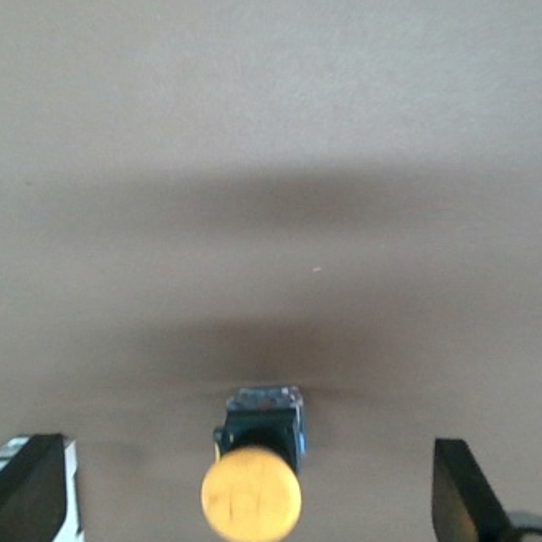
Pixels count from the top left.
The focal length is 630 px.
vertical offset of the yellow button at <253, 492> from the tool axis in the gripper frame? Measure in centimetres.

Jog 5.0cm down.

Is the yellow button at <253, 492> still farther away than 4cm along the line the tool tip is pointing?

yep

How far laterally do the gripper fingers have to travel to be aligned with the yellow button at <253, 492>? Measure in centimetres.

Looks like 0.5cm left.

